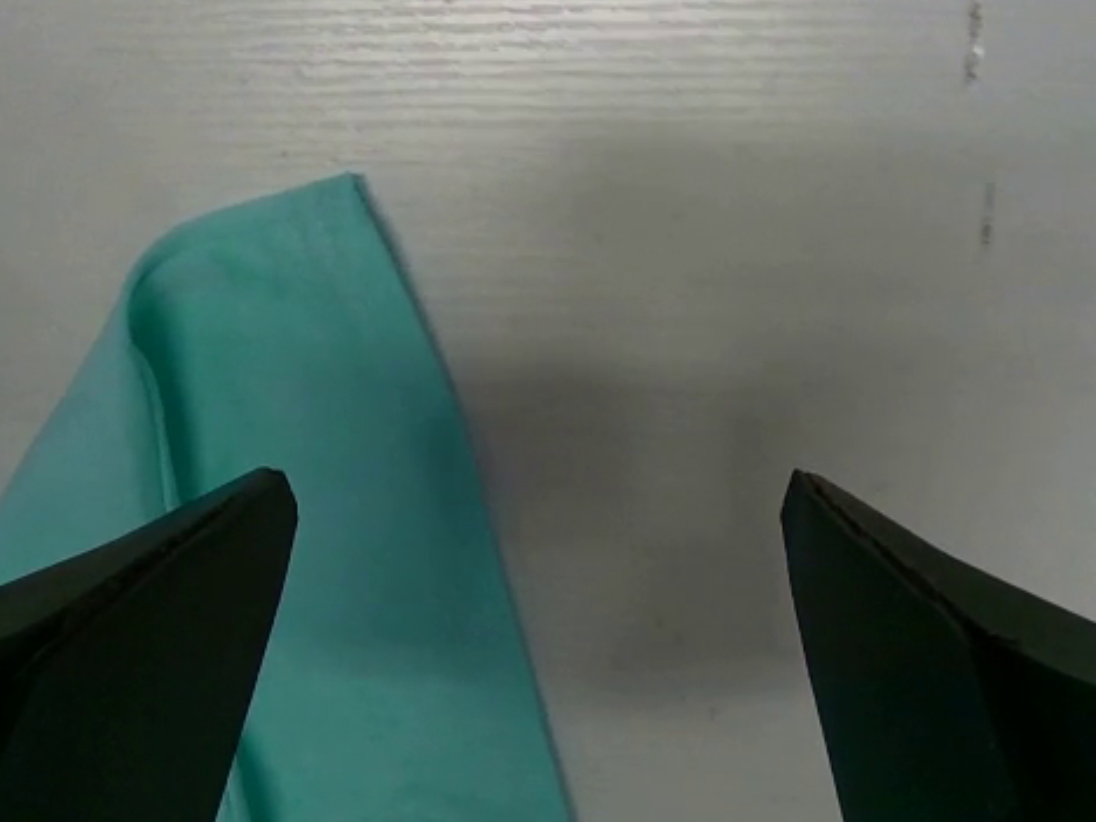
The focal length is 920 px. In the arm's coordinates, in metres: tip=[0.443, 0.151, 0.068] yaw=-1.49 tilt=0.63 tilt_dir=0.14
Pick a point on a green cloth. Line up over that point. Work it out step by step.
Green cloth: pixel (394, 811)
Where the gripper would land: (558, 407)
Offset right in the picture: about -0.042 m
Offset up in the picture: about -0.108 m
Picture right, in the arm's axes = (cos(yaw), sin(yaw)) = (cos(-1.49), sin(-1.49)) = (0.081, -0.997)
Picture up, in the arm's axes = (-sin(yaw), cos(yaw)) = (0.997, 0.081)
Move = offset right * picture right + offset up * picture up = -0.042 * (0.081, -0.997) + (-0.108) * (0.997, 0.081) = (-0.111, 0.033) m
Target = tip + move = (0.443, 0.151) + (-0.111, 0.033) = (0.332, 0.184) m
Length of the move = sqrt((-0.111)^2 + 0.033^2) = 0.116 m
Lined up before the move (within 0.02 m)? 0.116 >= 0.02, so no
